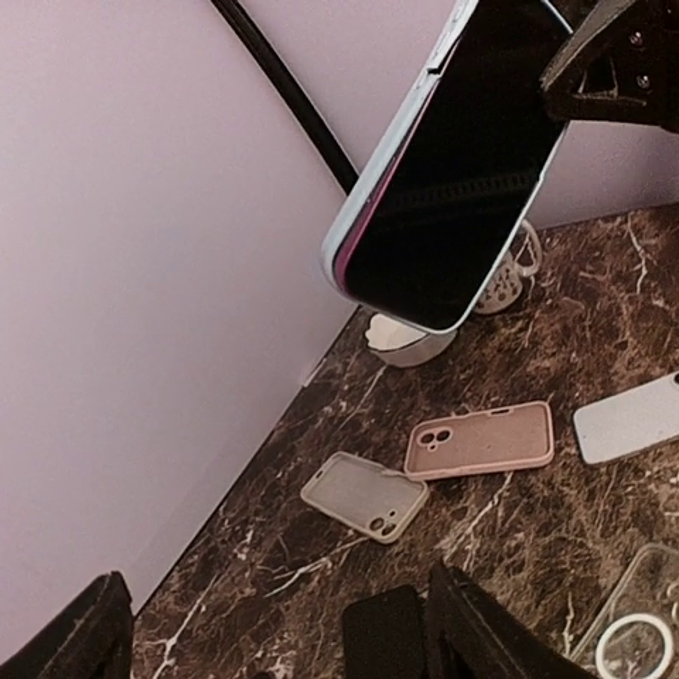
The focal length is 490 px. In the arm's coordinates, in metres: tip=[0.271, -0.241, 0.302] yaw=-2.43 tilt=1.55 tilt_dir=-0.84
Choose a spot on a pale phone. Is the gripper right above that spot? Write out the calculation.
Pale phone: pixel (678, 403)
Where the gripper would land: below the picture
Gap right in the picture ≈ 0.244 m
Gap up in the picture ≈ 0.205 m
Picture right, in the arm's axes = (cos(yaw), sin(yaw)) = (cos(-2.43), sin(-2.43)) = (-0.757, -0.653)
Picture up, in the arm's axes = (-sin(yaw), cos(yaw)) = (0.653, -0.757)
Move = gap right × picture right + gap up × picture up = 0.244 × (-0.757, -0.653) + 0.205 × (0.653, -0.757) = (-0.051, -0.315) m
Target = tip + move = (0.271, -0.241) + (-0.051, -0.315) = (0.220, -0.556) m
Distance to move = √((-0.051)² + (-0.315)²) = 0.319 m
Lined up (within 0.02 m)? 0.319 ≥ 0.02, so no
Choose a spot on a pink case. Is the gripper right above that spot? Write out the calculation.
Pink case: pixel (501, 439)
Where the gripper would land: below the picture
Gap right in the picture ≈ 0.086 m
Gap up in the picture ≈ 0.289 m
Picture right, in the arm's axes = (cos(yaw), sin(yaw)) = (cos(-2.43), sin(-2.43)) = (-0.757, -0.653)
Picture up, in the arm's axes = (-sin(yaw), cos(yaw)) = (0.653, -0.757)
Move = gap right × picture right + gap up × picture up = 0.086 × (-0.757, -0.653) + 0.289 × (0.653, -0.757) = (0.124, -0.275) m
Target = tip + move = (0.271, -0.241) + (0.124, -0.275) = (0.395, -0.516) m
Distance to move = √(0.124² + (-0.275)²) = 0.302 m
Lined up (within 0.02 m)? 0.302 ≥ 0.02, so no
